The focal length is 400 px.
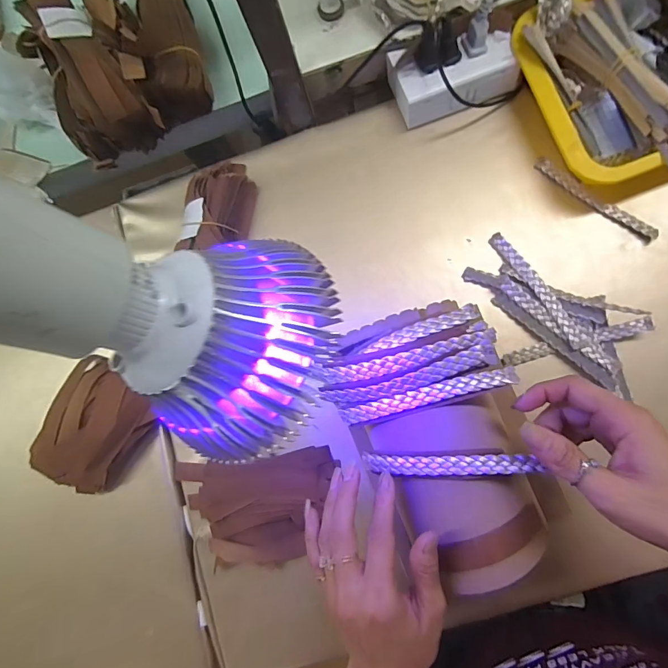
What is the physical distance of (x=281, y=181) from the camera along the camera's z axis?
1.517ft

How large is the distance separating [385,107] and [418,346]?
0.315 meters

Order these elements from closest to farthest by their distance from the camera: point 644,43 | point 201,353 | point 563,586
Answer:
1. point 201,353
2. point 563,586
3. point 644,43

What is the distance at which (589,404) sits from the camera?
0.802 ft

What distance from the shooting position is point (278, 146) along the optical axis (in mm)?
475

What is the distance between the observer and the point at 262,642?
1.265ft

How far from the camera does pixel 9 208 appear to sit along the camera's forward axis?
91 mm

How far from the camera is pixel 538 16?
15.38 inches

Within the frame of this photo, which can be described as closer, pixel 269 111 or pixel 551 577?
pixel 551 577

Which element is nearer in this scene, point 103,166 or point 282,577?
point 282,577

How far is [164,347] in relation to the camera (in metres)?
0.126

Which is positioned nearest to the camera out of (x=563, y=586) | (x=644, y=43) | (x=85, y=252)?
(x=85, y=252)

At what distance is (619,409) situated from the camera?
23.1 centimetres

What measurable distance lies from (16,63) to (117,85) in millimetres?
146

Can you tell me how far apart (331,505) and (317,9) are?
494mm

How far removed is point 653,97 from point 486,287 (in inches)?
8.42

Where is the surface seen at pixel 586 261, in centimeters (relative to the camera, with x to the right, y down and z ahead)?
(25.0, -7.1, 38.9)

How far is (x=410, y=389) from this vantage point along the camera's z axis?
0.281m

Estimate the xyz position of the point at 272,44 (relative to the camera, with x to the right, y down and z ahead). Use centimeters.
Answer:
(-5.3, -25.3, 36.7)

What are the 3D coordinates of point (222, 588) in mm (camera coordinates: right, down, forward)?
(-110, 254, 399)

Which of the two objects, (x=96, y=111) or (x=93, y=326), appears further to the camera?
(x=96, y=111)

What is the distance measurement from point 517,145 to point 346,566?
0.427 metres

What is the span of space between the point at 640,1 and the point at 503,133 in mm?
160
